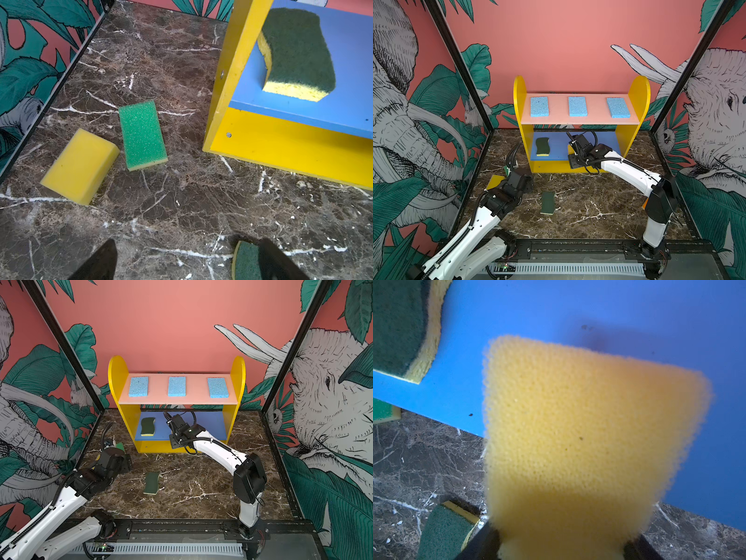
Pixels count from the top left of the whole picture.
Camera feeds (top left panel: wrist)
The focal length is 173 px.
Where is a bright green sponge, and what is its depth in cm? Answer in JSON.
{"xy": [143, 135], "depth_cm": 30.7}
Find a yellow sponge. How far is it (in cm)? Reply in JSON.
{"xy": [81, 165], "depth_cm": 27.1}
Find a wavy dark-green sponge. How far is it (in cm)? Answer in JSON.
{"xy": [299, 50], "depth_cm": 19.0}
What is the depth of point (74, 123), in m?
0.33
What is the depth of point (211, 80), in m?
0.39
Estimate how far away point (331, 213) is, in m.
0.29
